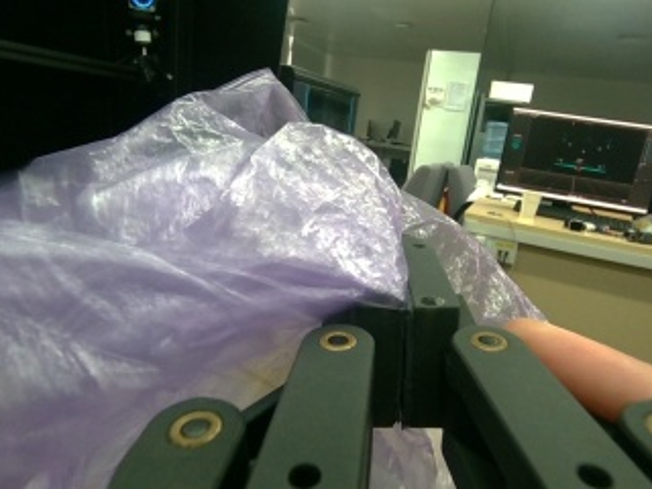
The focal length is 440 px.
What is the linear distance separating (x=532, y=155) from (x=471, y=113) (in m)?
3.014

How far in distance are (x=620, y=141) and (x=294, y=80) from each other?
129.1cm

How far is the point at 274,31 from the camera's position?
1.305 m

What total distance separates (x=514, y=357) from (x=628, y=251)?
159.8cm

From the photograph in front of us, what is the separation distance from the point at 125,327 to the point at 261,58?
1.380 meters

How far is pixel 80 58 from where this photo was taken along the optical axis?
1.130 meters

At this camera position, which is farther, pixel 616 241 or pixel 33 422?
pixel 616 241

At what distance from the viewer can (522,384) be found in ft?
0.201

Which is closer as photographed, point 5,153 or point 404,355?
point 404,355

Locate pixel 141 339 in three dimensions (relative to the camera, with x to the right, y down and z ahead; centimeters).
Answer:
(-3.5, 1.8, 8.6)

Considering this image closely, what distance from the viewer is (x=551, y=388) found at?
0.196 feet

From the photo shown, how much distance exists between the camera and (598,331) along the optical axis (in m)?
1.456

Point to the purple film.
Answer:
(227, 223)

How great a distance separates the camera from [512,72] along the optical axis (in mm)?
4439

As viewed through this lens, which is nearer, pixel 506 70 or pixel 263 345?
pixel 263 345

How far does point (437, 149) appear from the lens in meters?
4.797

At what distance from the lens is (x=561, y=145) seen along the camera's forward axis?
1.737 metres

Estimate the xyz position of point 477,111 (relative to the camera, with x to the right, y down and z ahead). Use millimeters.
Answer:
(1589, -1395, 4530)
